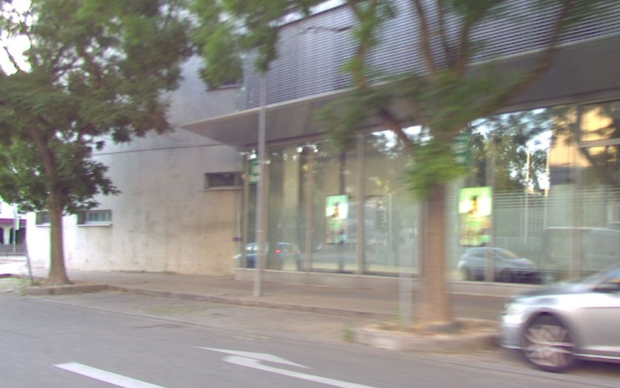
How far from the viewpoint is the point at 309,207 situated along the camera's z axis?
18.8 m

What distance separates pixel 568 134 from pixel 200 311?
28.7 feet

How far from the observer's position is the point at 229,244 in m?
20.2

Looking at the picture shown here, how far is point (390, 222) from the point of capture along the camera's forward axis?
663 inches

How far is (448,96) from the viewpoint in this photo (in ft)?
26.4

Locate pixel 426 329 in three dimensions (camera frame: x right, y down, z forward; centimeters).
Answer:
(161, 181, 849)

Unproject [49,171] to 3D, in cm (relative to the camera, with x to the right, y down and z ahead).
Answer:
(-721, -59, 1834)

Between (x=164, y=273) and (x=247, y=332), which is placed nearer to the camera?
(x=247, y=332)

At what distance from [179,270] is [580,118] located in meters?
13.7

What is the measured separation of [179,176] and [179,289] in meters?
5.45

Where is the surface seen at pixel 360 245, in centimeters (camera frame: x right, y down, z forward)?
(123, 123, 1527)

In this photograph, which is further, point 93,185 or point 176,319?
point 93,185

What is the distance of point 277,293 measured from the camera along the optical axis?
15.0 meters

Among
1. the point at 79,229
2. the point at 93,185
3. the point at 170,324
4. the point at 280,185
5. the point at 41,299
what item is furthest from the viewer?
the point at 79,229

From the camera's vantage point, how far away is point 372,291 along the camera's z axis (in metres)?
14.7

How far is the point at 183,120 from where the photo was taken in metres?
21.5

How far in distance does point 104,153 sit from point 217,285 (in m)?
8.55

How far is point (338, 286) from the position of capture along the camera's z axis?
51.5 ft

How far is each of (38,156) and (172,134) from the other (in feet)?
13.7

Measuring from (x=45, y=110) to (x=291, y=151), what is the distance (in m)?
6.25

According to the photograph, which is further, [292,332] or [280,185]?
[280,185]

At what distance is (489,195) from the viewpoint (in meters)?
12.5

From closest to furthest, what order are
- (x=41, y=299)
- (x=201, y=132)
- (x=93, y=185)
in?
(x=41, y=299) → (x=201, y=132) → (x=93, y=185)
